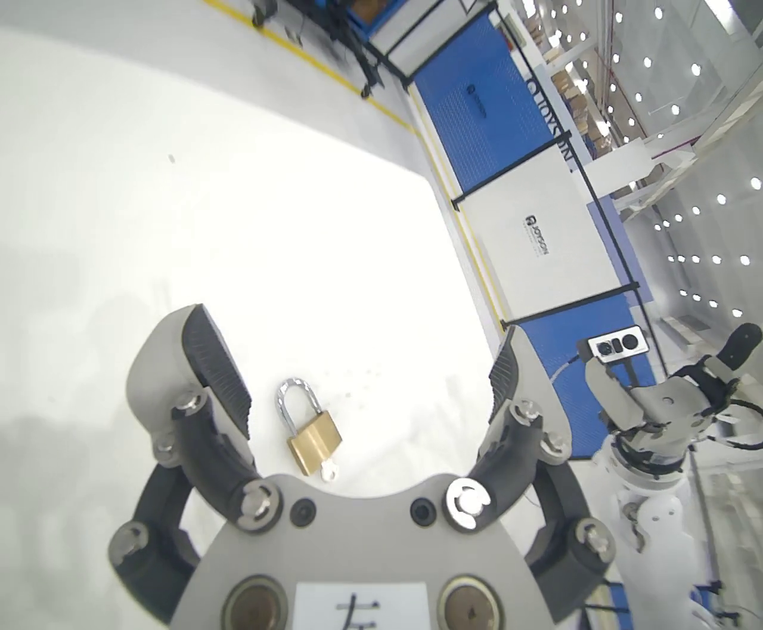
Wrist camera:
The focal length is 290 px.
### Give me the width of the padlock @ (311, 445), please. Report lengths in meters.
About 0.044 m.

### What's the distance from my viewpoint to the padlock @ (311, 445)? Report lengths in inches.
9.2 in.

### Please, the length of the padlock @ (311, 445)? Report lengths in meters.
I make the padlock @ (311, 445) about 0.101 m.

